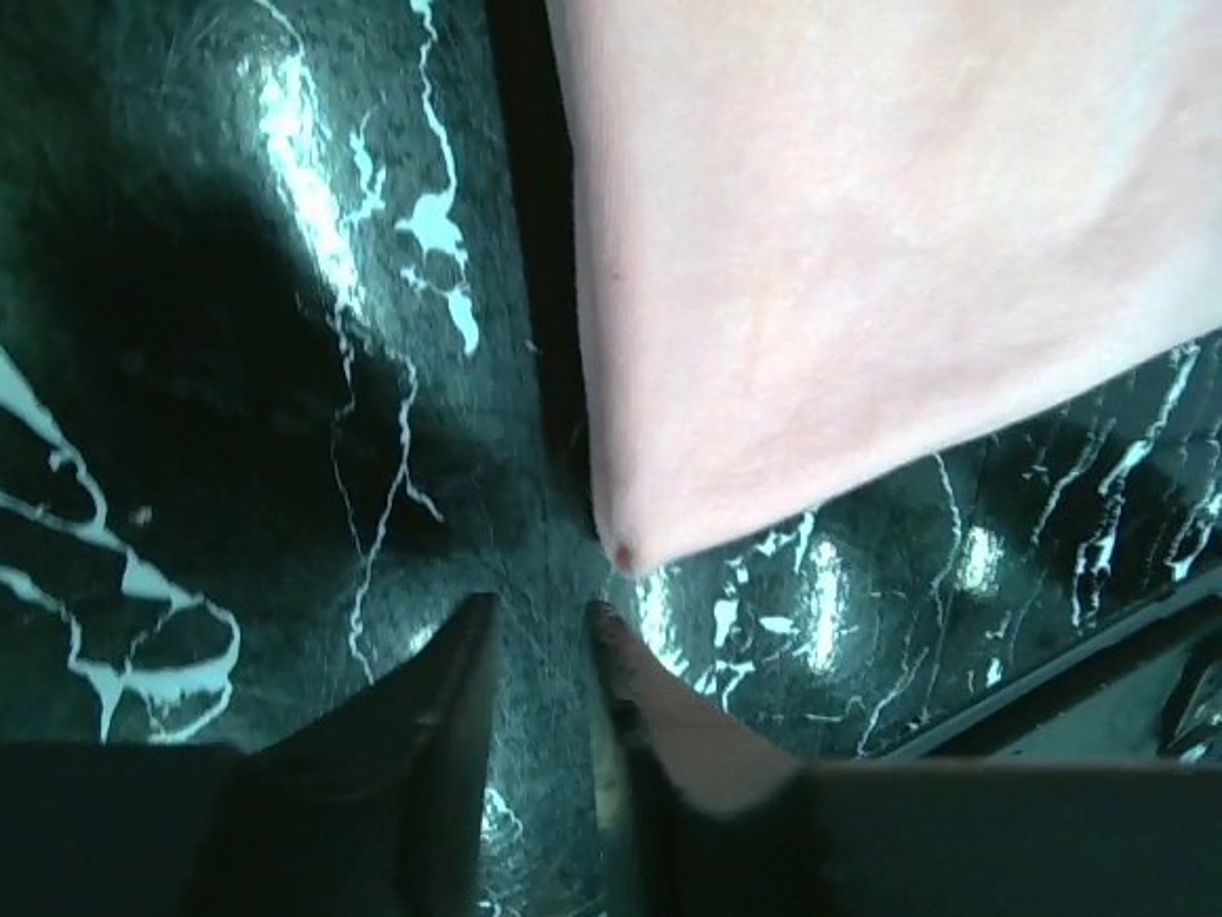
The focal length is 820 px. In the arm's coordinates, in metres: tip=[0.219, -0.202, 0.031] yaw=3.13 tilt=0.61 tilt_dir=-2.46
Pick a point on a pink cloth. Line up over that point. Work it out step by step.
Pink cloth: at (877, 230)
Spot straight below the gripper: (497, 571)
Error right in the picture: about 0.069 m
Error up in the picture: about 0.064 m
Picture right, in the arm's axes = (cos(yaw), sin(yaw)) = (cos(3.13), sin(3.13)) = (-1.000, 0.012)
Picture up, in the arm's axes = (-sin(yaw), cos(yaw)) = (-0.012, -1.000)
Move = error right * picture right + error up * picture up = 0.069 * (-1.000, 0.012) + 0.064 * (-0.012, -1.000) = (-0.070, -0.063) m
New position = tip + move = (0.219, -0.202) + (-0.070, -0.063) = (0.149, -0.265) m
Distance to move = sqrt((-0.070)^2 + (-0.063)^2) = 0.094 m
Lined up before the move (within 0.02 m)? 0.094 >= 0.02, so no
